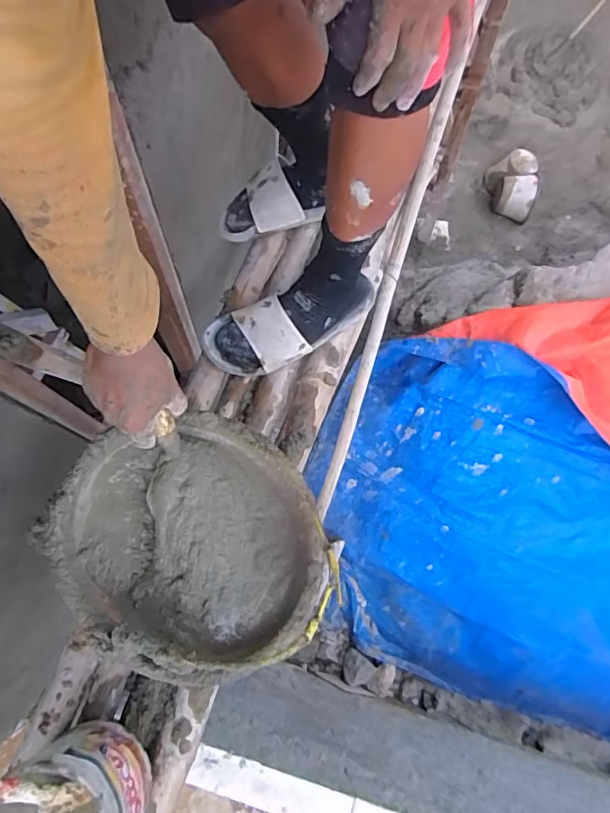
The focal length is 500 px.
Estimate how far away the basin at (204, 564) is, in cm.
51.0
